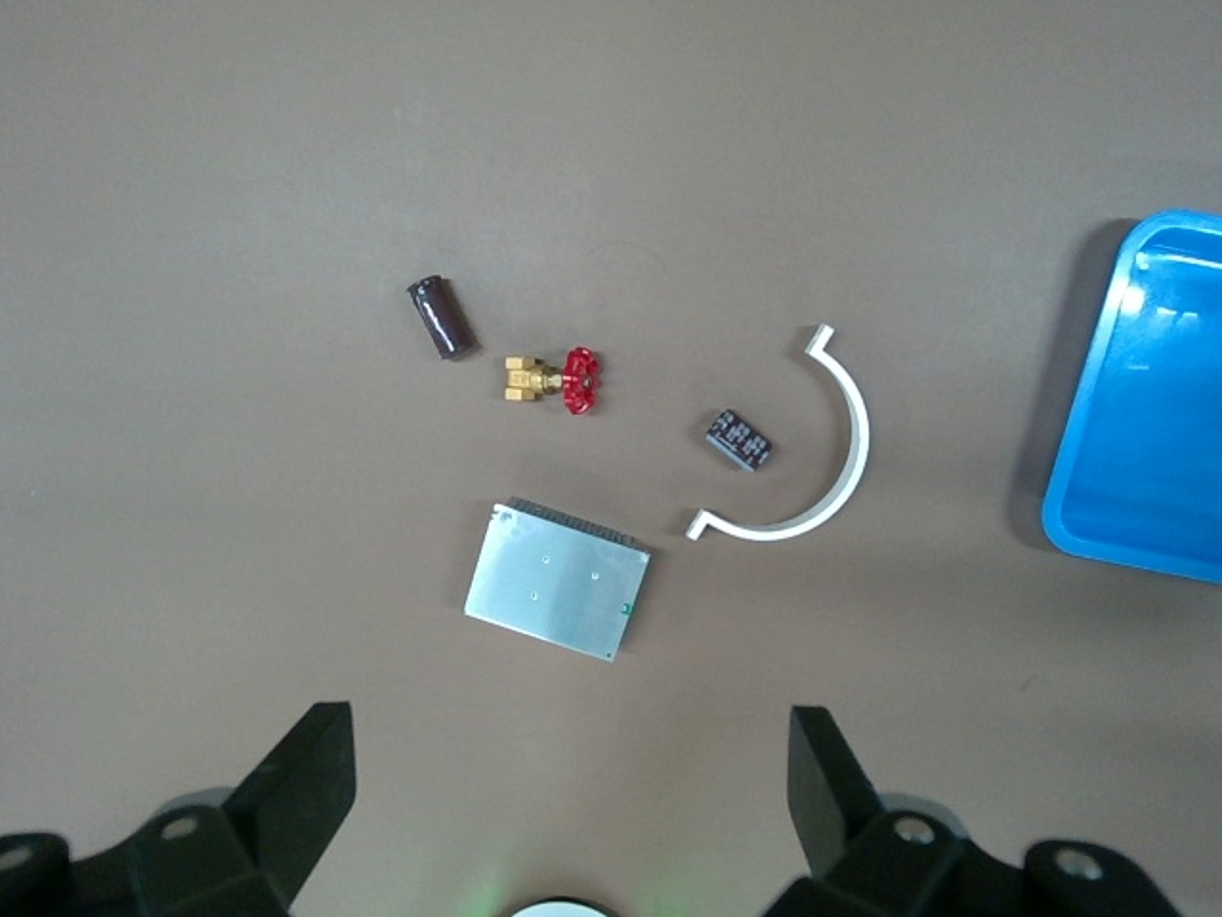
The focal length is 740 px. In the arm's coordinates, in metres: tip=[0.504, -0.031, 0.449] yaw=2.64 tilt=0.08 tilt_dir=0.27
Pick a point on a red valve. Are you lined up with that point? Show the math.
Red valve: at (583, 381)
Spot straight below the gripper: (634, 464)
Error right in the image ≈ -0.037 m
Error up in the image ≈ 0.070 m
Image right, in the arm's axes = (cos(yaw), sin(yaw)) = (cos(2.64), sin(2.64)) = (-0.877, 0.481)
Image up, in the arm's axes = (-sin(yaw), cos(yaw)) = (-0.481, -0.877)
Move = error right × image right + error up × image up = -0.037 × (-0.877, 0.481) + 0.070 × (-0.481, -0.877) = (-0.001, -0.079) m
New position = tip + move = (0.504, -0.031) + (-0.001, -0.079) = (0.503, -0.110) m
Length of the move = √((-0.001)² + (-0.079)²) = 0.079 m
Lined up (within 0.02 m)? 0.079 ≥ 0.02, so no
